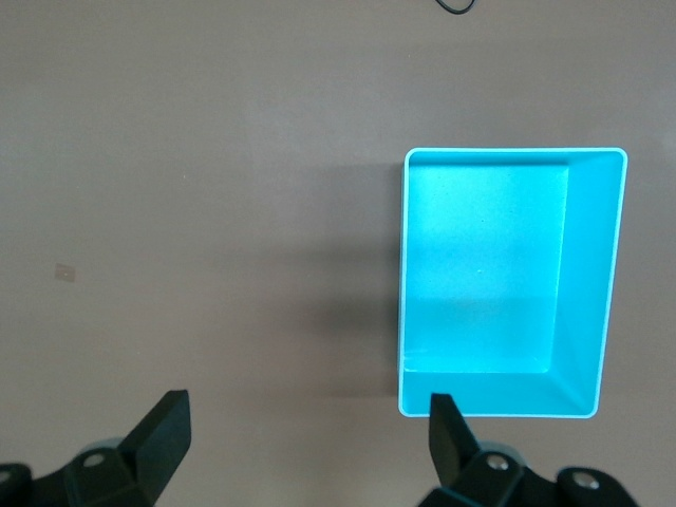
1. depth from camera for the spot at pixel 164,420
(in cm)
12.8 cm
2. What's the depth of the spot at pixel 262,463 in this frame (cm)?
63.0 cm
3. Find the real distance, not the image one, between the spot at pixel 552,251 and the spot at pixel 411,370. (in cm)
25.6 cm
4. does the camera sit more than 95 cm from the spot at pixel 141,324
no
